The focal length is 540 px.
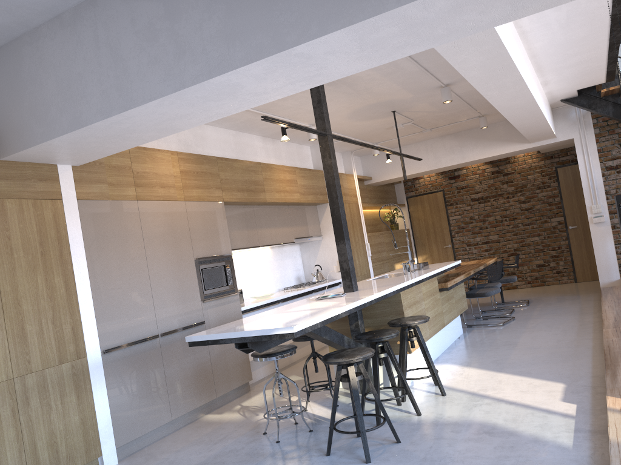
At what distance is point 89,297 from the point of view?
3991mm

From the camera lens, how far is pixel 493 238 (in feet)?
33.8

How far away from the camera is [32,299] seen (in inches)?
142

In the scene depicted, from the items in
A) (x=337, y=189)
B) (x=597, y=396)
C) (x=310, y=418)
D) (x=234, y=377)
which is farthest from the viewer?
(x=234, y=377)

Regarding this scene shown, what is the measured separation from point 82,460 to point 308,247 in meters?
4.78

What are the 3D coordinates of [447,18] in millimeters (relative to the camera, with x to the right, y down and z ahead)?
(622, -1008, 2434)

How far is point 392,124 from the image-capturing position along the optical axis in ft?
24.1

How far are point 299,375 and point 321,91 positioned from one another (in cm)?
304

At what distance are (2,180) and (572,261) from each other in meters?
9.17

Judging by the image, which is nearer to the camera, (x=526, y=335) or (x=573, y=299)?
(x=526, y=335)

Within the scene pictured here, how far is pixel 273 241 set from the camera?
6.72 metres

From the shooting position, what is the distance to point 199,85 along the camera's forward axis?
277cm

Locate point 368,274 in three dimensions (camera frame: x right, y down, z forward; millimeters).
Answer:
(938, 548, 8706)

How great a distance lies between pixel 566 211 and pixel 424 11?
27.7 ft

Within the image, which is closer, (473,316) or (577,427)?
(577,427)

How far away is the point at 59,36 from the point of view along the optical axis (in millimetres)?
3207

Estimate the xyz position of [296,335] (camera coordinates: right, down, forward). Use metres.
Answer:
(-0.08, 0.54, 3.10)

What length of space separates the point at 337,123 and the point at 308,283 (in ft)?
7.24

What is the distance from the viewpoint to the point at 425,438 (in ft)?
11.4

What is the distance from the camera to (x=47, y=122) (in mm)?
3299

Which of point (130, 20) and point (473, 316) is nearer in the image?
point (130, 20)

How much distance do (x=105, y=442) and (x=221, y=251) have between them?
7.04 feet

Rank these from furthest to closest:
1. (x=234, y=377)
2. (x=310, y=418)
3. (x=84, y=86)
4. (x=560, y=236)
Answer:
(x=560, y=236) → (x=234, y=377) → (x=310, y=418) → (x=84, y=86)
